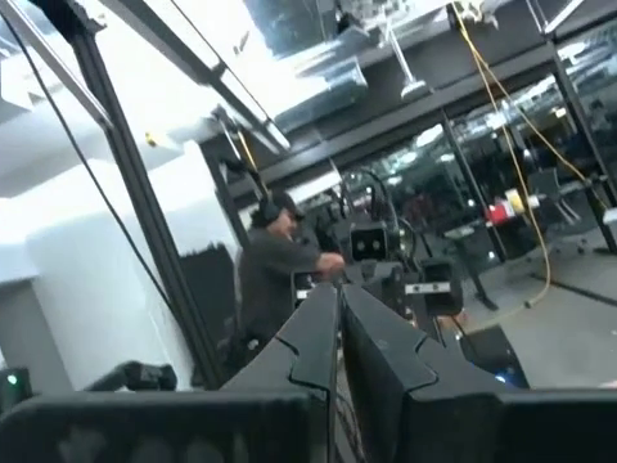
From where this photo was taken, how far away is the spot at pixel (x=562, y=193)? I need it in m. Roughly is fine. Looks like 4.3 metres.
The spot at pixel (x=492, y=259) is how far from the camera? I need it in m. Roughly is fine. The spot at pixel (x=492, y=259) sits about 4.6 metres away.
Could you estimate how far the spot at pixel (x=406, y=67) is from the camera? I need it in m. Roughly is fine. I'd say 4.8 metres.
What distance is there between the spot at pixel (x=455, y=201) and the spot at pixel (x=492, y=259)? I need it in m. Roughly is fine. roughly 0.8 metres
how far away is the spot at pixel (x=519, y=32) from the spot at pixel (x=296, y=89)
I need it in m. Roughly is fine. About 2.5 metres, straight-line.
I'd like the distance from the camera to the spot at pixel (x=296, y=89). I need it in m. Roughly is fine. Looks like 4.4 metres.
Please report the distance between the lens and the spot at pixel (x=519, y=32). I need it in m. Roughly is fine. I'd say 4.5 metres.
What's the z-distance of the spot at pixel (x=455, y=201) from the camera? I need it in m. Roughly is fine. About 4.7 metres.
